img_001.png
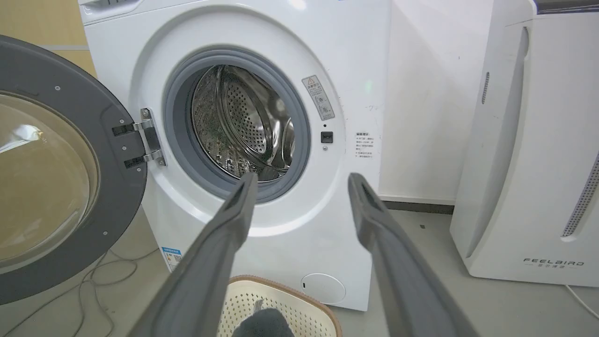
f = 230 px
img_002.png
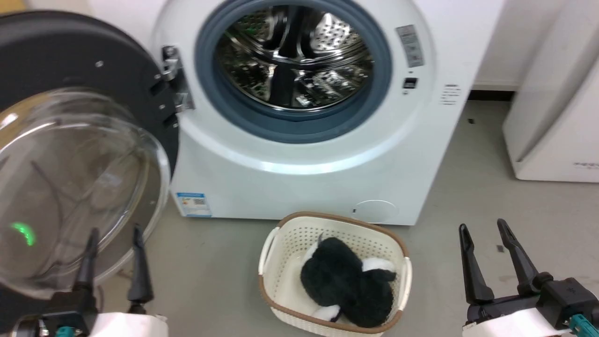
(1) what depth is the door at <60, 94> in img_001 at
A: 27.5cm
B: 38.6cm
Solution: B
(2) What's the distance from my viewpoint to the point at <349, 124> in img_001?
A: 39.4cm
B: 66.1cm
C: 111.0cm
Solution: A
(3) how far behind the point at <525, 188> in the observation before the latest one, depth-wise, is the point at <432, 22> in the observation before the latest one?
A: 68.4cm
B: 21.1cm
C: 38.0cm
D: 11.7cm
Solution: B
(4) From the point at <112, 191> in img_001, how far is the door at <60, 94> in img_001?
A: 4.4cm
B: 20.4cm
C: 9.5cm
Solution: B
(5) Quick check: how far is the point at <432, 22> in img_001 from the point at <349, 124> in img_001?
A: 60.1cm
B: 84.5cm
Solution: A
